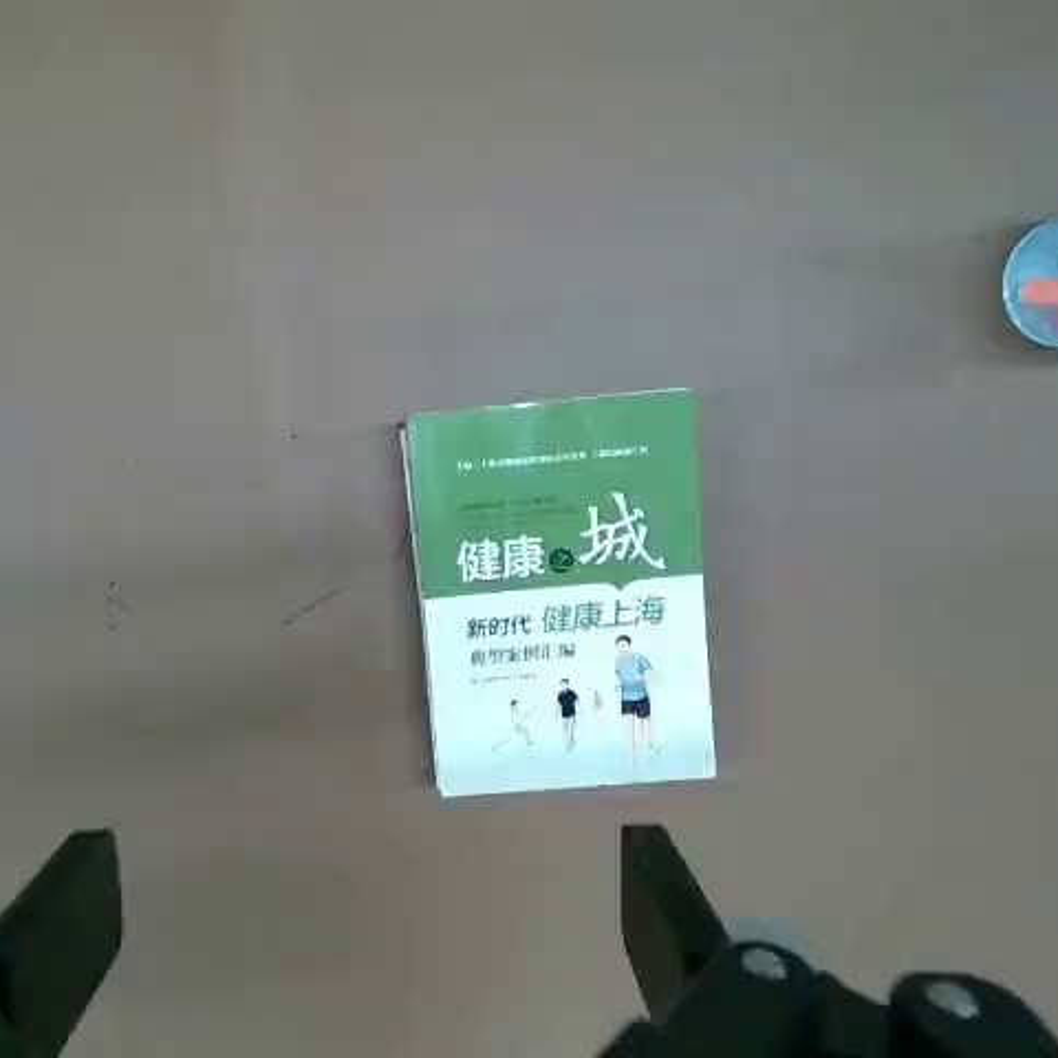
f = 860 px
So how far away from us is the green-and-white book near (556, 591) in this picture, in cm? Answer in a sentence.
The z-distance from the camera to the green-and-white book near (556, 591) is 52.1 centimeters.
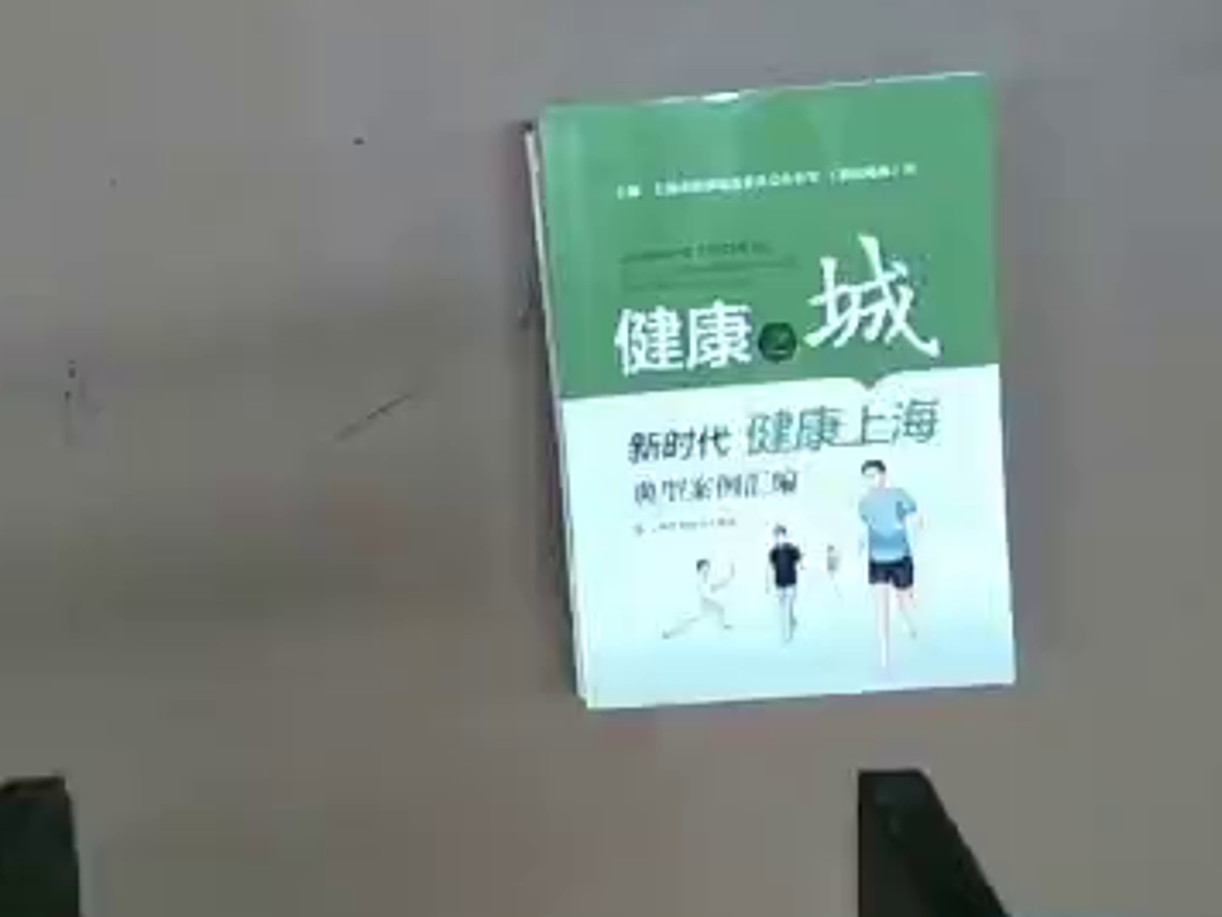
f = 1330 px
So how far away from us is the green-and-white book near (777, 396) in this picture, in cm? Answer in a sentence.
The z-distance from the camera to the green-and-white book near (777, 396) is 51.9 centimeters.
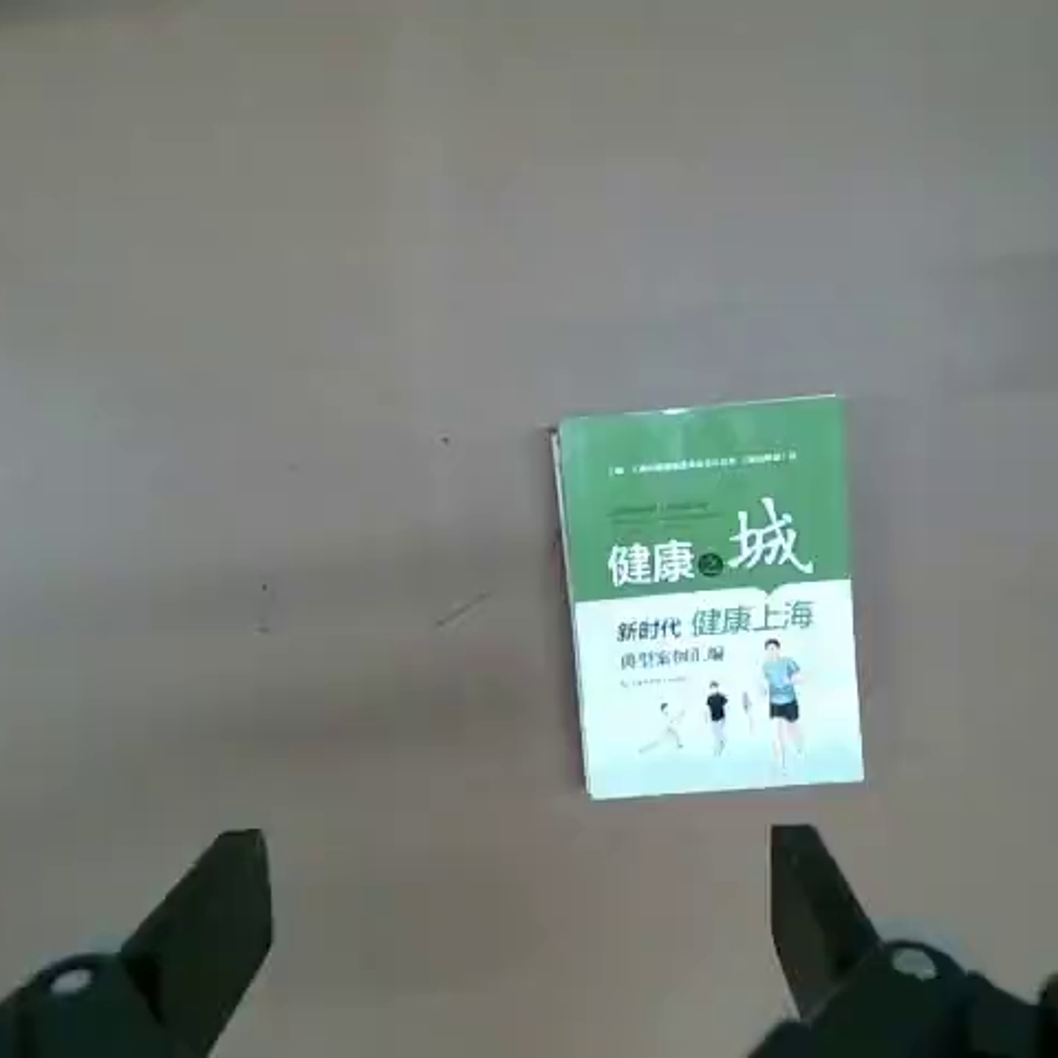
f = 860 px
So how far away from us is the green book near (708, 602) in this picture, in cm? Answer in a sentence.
The z-distance from the camera to the green book near (708, 602) is 52.7 centimeters.
